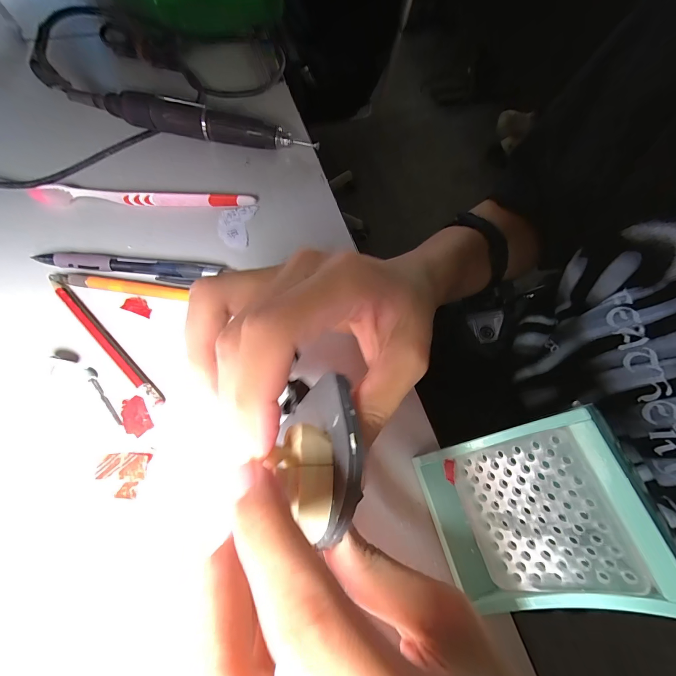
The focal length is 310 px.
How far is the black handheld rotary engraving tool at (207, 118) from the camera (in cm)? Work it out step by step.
Edge pixels: (65, 94), (318, 146)
True span across the view ≈ 23.3 cm
Span in pixels = sqrt((318 - 65)^2 + (146 - 94)^2) = 258 px
Depth = focal length * true span / span in pixels = 310 * 23.3 / 258 = 28.0 cm
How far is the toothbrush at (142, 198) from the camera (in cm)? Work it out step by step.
Edge pixels: (29, 195), (257, 200)
True span across the view ≈ 18.6 cm
Span in pixels = sqrt((257 - 29)^2 + (200 - 195)^2) = 228 px
Depth = focal length * true span / span in pixels = 310 * 18.6 / 228 = 25.3 cm
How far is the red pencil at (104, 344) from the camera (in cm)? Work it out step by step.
Edge pixels: (51, 275), (158, 402)
True span across the view ≈ 11.1 cm
Span in pixels = sqrt((158 - 51)^2 + (402 - 275)^2) = 166 px
Depth = focal length * true span / span in pixels = 310 * 11.1 / 166 = 20.7 cm
